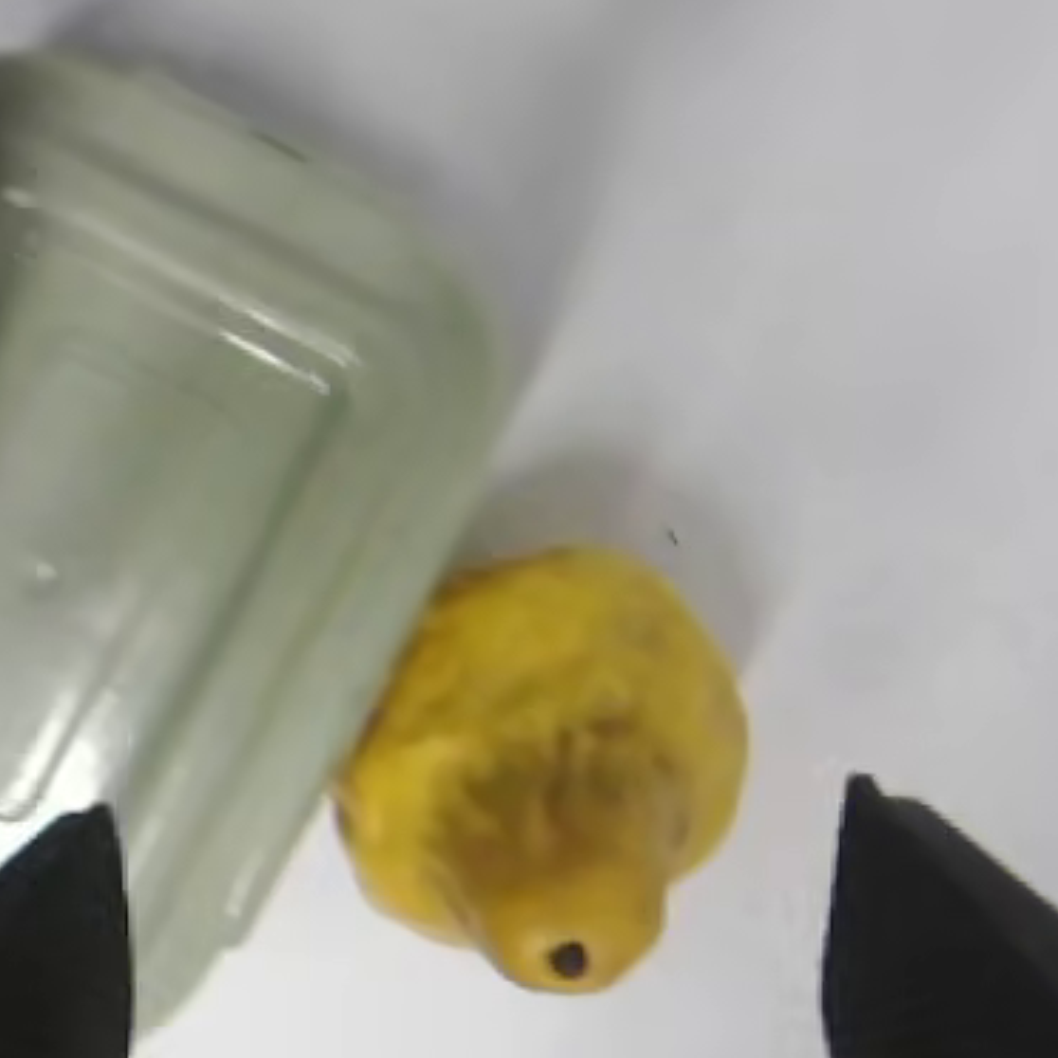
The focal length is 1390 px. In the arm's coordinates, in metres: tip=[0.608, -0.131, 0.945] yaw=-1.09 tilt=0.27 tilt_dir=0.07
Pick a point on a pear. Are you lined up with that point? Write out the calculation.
Pear: at (550, 757)
Spot straight below the gripper: (404, 664)
Error right in the picture ≈ 0.022 m
Error up in the picture ≈ -0.012 m
Picture right, in the arm's axes = (cos(yaw), sin(yaw)) = (cos(-1.09), sin(-1.09)) = (0.462, -0.887)
Picture up, in the arm's axes = (-sin(yaw), cos(yaw)) = (0.887, 0.462)
Move = error right * picture right + error up * picture up = 0.022 * (0.462, -0.887) + (-0.012) * (0.887, 0.462) = (0.000, -0.025) m
Goal = tip + move = (0.608, -0.131) + (0.000, -0.025) = (0.608, -0.156) m
Distance to move = sqrt(0.000^2 + (-0.025)^2) = 0.025 m
Lined up (within 0.02 m)? 0.025 >= 0.02, so no
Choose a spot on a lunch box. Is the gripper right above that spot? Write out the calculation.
Lunch box: at (95, 607)
Spot straight below the gripper: (404, 664)
Error right in the picture ≈ -0.045 m
Error up in the picture ≈ 0.011 m
Picture right, in the arm's axes = (cos(yaw), sin(yaw)) = (cos(-1.09), sin(-1.09)) = (0.462, -0.887)
Picture up, in the arm's axes = (-sin(yaw), cos(yaw)) = (0.887, 0.462)
Move = error right * picture right + error up * picture up = -0.045 * (0.462, -0.887) + 0.011 * (0.887, 0.462) = (-0.011, 0.045) m
Goal = tip + move = (0.608, -0.131) + (-0.011, 0.045) = (0.597, -0.086) m
Distance to move = sqrt((-0.011)^2 + 0.045^2) = 0.046 m
Lined up (within 0.02 m)? 0.046 >= 0.02, so no
